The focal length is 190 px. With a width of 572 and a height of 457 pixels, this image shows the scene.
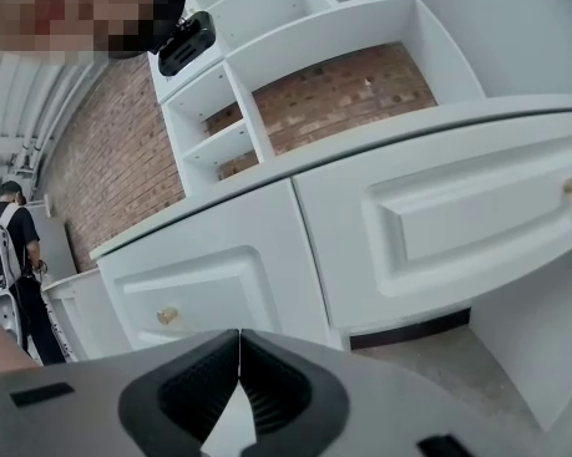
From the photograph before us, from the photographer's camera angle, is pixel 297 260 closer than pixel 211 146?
Yes

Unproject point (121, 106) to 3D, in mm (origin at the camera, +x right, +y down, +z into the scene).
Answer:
(-1132, -933, 910)

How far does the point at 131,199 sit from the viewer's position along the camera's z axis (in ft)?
3.261

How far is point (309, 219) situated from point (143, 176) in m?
1.234

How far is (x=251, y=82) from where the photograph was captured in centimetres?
65.1

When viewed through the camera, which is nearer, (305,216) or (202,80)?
(305,216)

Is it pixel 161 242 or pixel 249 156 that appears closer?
pixel 161 242

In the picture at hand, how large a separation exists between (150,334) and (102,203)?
5.007ft

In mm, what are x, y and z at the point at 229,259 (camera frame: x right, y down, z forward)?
(-57, 32, 185)

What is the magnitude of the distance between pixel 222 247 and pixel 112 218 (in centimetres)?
152.0

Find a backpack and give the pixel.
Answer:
[6,253]

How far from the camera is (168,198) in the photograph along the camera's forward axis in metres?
0.935

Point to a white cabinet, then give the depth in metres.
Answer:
[216,274], 0.190 metres

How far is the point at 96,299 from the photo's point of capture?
1.784 ft

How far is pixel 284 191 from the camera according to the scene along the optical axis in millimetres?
162

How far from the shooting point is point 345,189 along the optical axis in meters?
0.154

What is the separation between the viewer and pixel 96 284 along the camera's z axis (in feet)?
1.846

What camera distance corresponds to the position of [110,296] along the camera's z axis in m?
0.243

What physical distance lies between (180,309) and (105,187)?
1.557 metres
